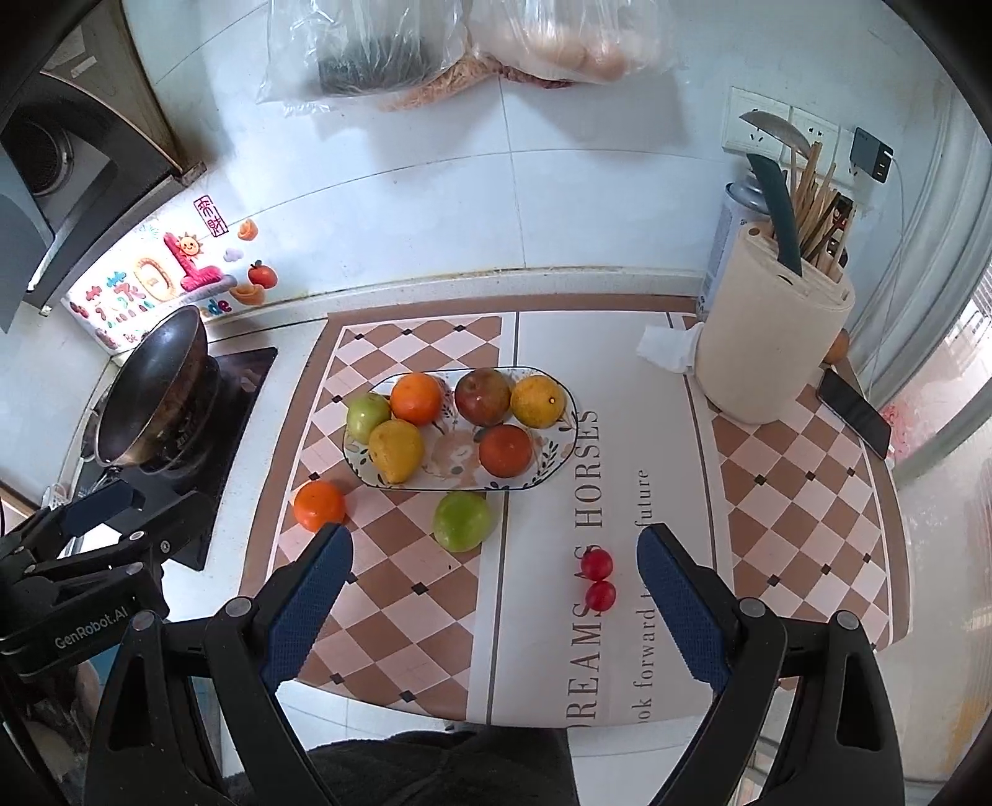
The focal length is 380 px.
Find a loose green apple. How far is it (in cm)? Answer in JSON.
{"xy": [462, 521], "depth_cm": 35.3}
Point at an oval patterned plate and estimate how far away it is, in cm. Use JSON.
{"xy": [562, 456], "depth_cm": 39.9}
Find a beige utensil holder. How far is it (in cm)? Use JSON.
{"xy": [772, 348], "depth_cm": 30.7}
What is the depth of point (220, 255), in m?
0.49
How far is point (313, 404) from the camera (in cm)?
52.0
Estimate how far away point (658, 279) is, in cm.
51.2
